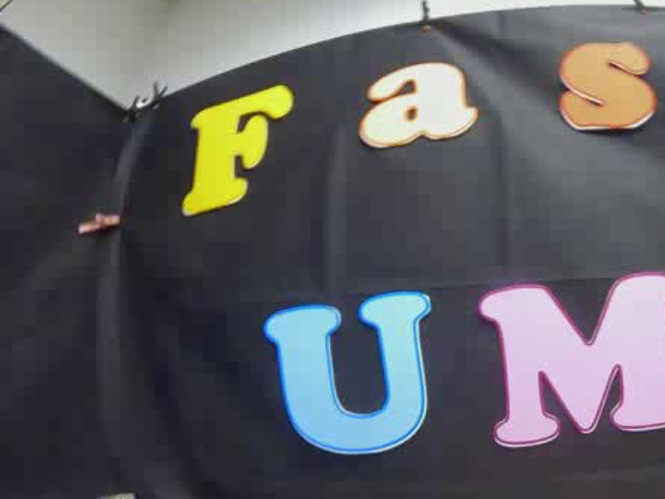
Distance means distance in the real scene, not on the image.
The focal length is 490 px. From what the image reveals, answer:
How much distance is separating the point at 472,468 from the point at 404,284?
0.409m

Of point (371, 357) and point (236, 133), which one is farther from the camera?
point (236, 133)

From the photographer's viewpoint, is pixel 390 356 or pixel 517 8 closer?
pixel 390 356

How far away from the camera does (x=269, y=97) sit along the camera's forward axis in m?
1.167

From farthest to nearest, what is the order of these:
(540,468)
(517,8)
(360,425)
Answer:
1. (517,8)
2. (360,425)
3. (540,468)

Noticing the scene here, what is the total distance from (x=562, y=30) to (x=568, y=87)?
0.191 meters

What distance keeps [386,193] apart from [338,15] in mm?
672

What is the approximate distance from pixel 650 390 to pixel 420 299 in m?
0.461

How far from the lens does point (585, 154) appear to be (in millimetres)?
828

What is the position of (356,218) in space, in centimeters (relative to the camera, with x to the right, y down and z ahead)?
(4.5, -6.8, 97.6)

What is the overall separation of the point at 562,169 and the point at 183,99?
1.047 meters

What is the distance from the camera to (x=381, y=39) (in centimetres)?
109.2

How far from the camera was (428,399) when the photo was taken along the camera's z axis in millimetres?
835

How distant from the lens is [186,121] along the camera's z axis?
126.7 cm

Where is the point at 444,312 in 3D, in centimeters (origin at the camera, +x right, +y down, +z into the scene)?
(20.2, 13.1, 85.9)

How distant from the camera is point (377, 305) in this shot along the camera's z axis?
0.914m

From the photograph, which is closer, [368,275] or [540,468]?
[540,468]

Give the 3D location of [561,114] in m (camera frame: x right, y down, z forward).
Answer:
(0.416, -0.325, 0.868)

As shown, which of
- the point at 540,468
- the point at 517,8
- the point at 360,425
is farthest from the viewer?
the point at 517,8

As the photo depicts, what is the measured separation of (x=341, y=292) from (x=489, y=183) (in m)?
0.365

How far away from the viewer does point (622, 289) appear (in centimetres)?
73.9

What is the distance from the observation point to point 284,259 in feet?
3.352

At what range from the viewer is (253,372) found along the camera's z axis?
3.273ft
